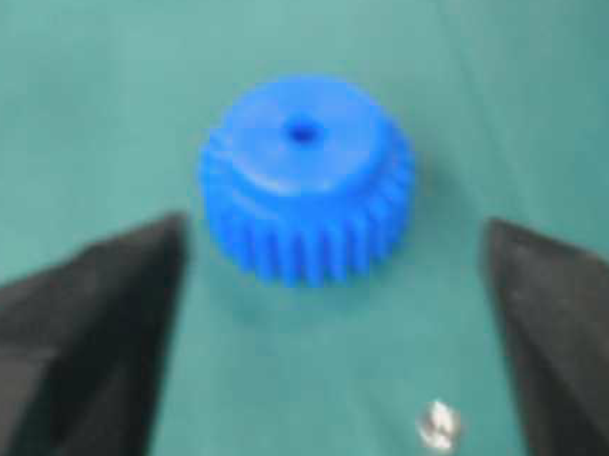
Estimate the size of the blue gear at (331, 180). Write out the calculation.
True span ≈ 7.9 cm
Edges: (200, 180), (414, 180)
Span in the image = 414 - 200 = 214 px
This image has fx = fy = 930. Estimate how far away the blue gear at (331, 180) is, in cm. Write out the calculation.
Distance = focal length × true span / span in the image = 930 × 7.9 / 214 = 34.3 cm
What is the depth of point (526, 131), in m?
0.393
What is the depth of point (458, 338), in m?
0.326
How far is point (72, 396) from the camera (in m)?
0.104
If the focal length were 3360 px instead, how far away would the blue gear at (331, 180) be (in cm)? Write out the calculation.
Distance = focal length × true span / span in the image = 3360 × 7.9 / 214 = 124.0 cm
